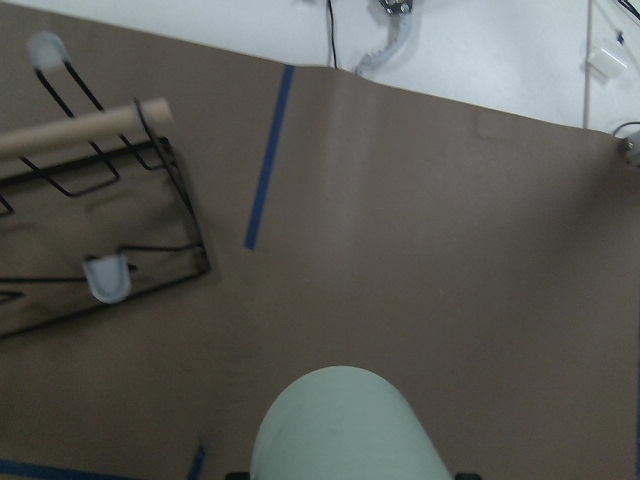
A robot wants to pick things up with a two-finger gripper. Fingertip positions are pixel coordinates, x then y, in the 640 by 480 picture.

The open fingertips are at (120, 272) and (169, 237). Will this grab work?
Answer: No

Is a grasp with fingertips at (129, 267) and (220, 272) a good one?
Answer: No

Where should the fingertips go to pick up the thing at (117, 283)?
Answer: [[85, 290], [146, 274]]

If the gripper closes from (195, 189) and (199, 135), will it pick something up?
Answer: No

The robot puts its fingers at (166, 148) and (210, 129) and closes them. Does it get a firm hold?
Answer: No

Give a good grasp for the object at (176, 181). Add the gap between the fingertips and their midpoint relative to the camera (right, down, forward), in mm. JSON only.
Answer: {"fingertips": [[148, 172], [185, 157]], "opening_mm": 31, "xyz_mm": [-124, -63, 376]}

